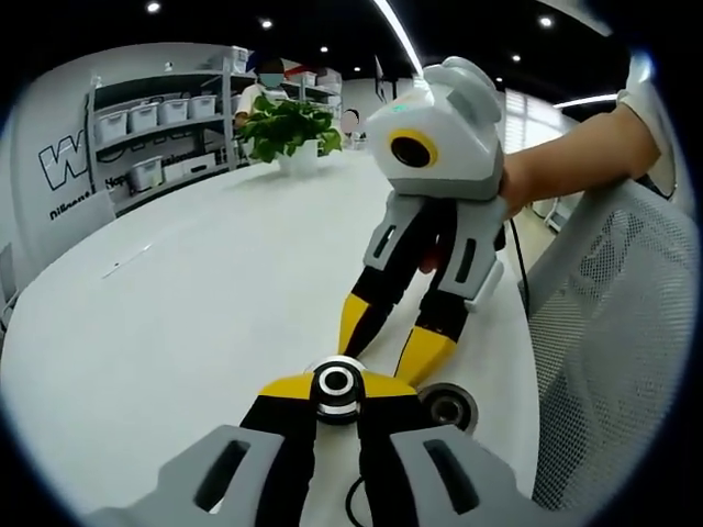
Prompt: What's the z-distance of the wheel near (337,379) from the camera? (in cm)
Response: Roughly 12.5 centimetres.

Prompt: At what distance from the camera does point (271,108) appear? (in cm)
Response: Roughly 64.6 centimetres.

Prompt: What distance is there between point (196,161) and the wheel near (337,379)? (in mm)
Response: Roughly 2645 millimetres.

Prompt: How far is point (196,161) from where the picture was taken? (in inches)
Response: Roughly 74.2 inches.

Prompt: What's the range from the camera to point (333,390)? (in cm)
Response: Roughly 11.6 centimetres.

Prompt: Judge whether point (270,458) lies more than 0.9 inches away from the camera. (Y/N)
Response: Y.

